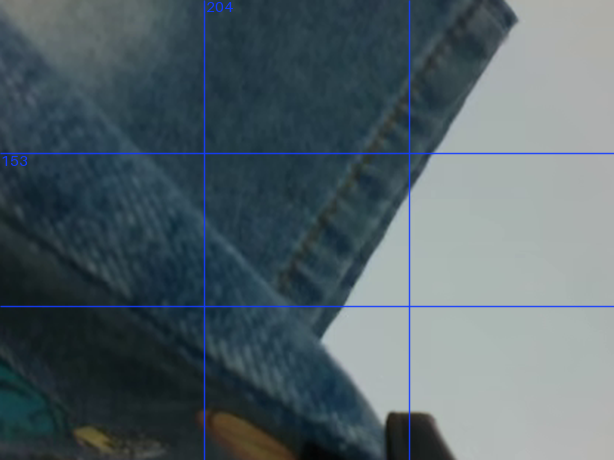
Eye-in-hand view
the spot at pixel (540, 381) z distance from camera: 33.1 centimetres
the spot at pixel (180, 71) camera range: 24.6 centimetres
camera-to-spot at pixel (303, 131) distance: 26.7 centimetres
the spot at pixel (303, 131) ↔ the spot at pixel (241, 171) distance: 2.3 centimetres
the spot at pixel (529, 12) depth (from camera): 31.2 centimetres
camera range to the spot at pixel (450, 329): 30.6 centimetres
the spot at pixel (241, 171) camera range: 25.8 centimetres
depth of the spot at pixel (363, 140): 27.8 centimetres
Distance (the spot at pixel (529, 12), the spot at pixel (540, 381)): 13.3 centimetres
